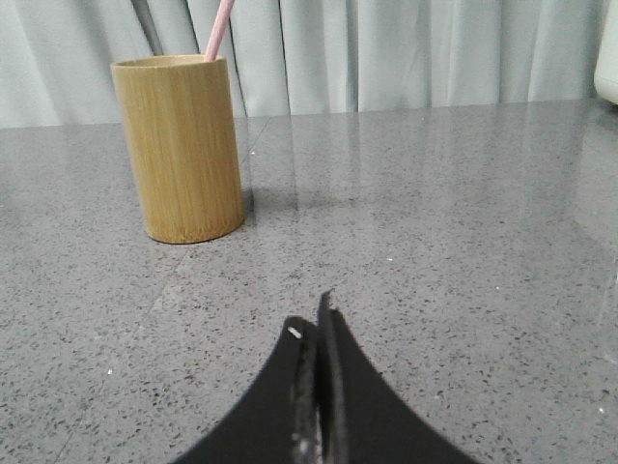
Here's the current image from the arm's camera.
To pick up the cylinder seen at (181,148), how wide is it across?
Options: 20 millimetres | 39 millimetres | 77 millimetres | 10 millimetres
77 millimetres
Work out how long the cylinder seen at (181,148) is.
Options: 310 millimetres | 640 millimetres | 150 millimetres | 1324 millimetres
150 millimetres
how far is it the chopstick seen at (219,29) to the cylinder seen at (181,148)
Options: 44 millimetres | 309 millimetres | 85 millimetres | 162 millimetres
85 millimetres
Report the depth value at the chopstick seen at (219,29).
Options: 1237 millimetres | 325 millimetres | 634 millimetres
325 millimetres
